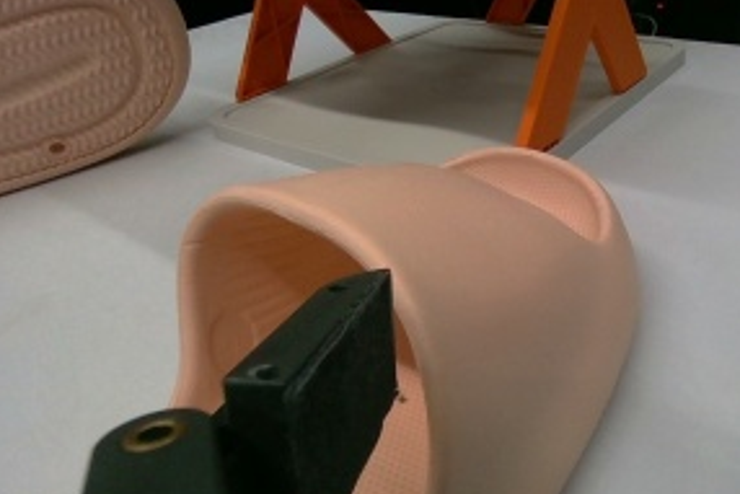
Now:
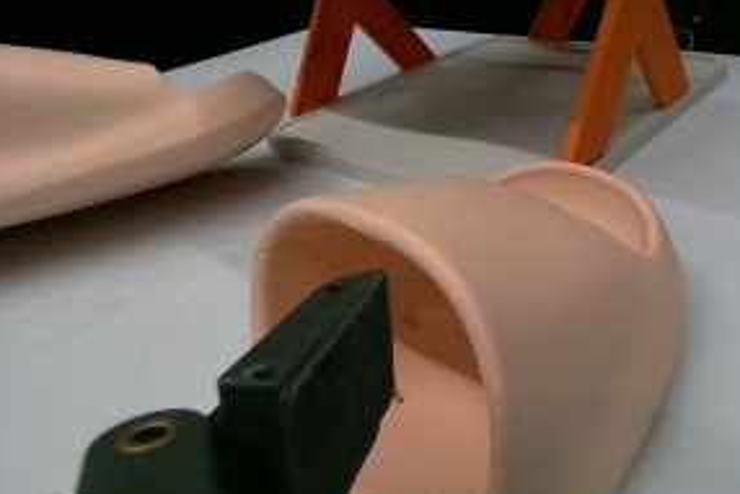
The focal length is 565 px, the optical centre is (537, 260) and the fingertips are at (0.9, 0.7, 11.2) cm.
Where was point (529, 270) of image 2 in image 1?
[472, 259]
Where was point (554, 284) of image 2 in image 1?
[500, 273]
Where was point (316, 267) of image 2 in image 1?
[249, 259]
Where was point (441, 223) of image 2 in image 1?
[379, 212]
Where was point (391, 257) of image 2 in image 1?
[325, 247]
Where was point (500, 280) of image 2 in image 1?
[442, 270]
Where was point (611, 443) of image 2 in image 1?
[562, 433]
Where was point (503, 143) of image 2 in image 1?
[457, 129]
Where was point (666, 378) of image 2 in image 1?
[618, 366]
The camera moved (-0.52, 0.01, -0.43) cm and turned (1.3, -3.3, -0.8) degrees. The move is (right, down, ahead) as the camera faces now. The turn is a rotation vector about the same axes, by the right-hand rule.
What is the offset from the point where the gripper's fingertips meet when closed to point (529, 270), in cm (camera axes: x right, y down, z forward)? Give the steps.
Same point in image 1: (472, 259)
Lens distortion: small
Without the rotation = (472, 259) rotated by (-1.3, 3.3, 0.8) degrees = (505, 271)
Disparity in x = 505 - 529 = -24 px
Pixels from centre = 505 - 537 = -32 px
Depth = (focal length · move right - pixels from centre · move ahead) / disparity = (565 · (-0.52) - (-32) · (-0.43)) / (-24) = (-293.8 - 13.76) / (-24) = -307.56 / (-24) = 12.8 cm
Right of the camera = (x - centre x) · depth / focal length = (529 - 537) · 12.8 / 565 = -0.2 cm
Down from the camera = (y - centre y) · depth / focal length = (270 - 260) · 12.8 / 565 = 0.2 cm
From the fingertips = (right, down, depth) - fingertips = (-0.2, 0.2, 12.8) - (0.9, 0.7, 11.2) = (-1.1, -0.5, 1.6) cm
Would the fingertips close on that exact spot? no
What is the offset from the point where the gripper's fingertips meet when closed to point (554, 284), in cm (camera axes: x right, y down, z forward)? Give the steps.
Same point in image 1: (500, 273)
Lens distortion: small
Without the rotation = (500, 273) rotated by (-1.3, 3.3, 0.8) degrees = (532, 286)
Disparity in x = 532 - 554 = -22 px
Pixels from centre = 532 - 537 = -5 px
Depth = (focal length · move right - pixels from centre · move ahead) / disparity = (565 · (-0.52) - (-5) · (-0.43)) / (-22) = (-293.8 - 2.15) / (-22) = -295.95 / (-22) = 13.5 cm
Right of the camera = (x - centre x) · depth / focal length = (554 - 537) · 13.5 / 565 = 0.4 cm
Down from the camera = (y - centre y) · depth / focal length = (284 - 260) · 13.5 / 565 = 0.6 cm
From the fingertips = (right, down, depth) - fingertips = (0.4, 0.6, 13.5) - (0.9, 0.7, 11.2) = (-0.5, -0.1, 2.3) cm
Would the fingertips close on that exact spot? no
